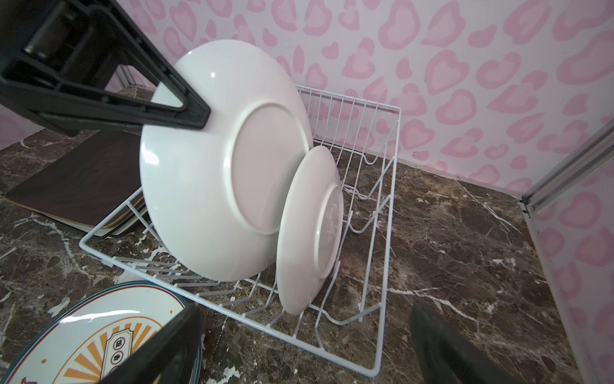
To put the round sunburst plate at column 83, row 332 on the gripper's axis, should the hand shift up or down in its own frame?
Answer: Down.
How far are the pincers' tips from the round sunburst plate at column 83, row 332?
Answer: Around 13.6 inches.
